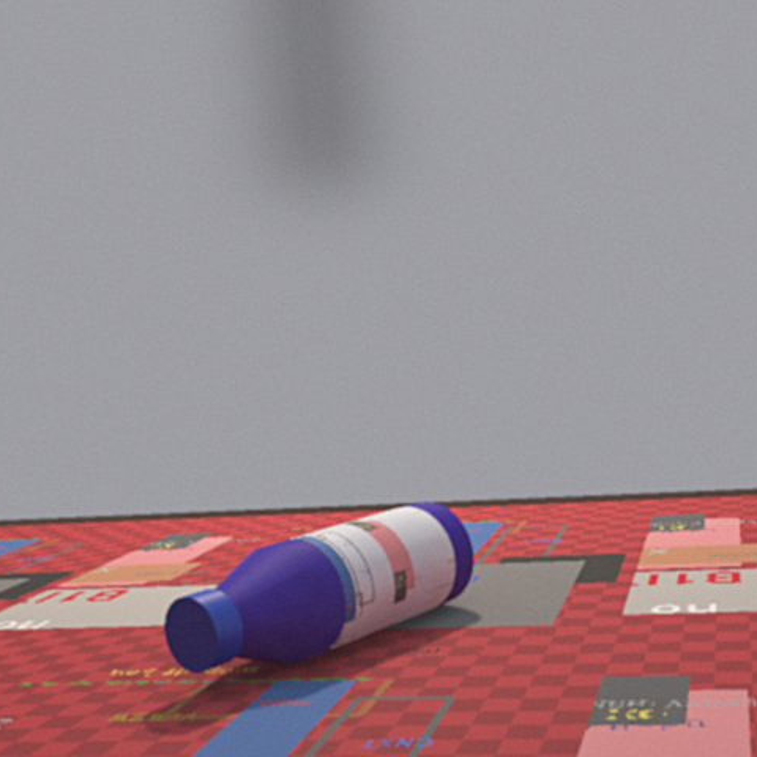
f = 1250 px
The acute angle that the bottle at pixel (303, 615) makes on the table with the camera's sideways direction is 50 deg.
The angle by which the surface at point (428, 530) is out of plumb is 42 deg.
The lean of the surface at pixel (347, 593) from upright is 7 deg.
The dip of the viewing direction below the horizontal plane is 3 deg.
